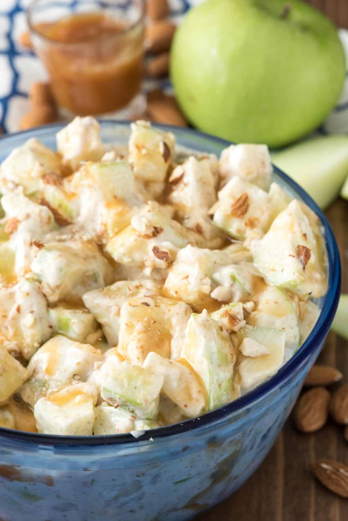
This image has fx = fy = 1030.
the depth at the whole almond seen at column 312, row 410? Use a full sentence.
The distance from the camera to the whole almond seen at column 312, row 410 is 15.8 inches.
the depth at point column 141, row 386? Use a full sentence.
Relative to the camera, point column 141, row 386 sits at a depth of 12.2 inches.
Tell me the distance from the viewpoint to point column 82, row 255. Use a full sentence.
Measured from the camera, point column 82, row 255 is 13.8 inches away.
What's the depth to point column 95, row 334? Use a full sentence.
The camera sees point column 95, row 334 at a depth of 13.6 inches.
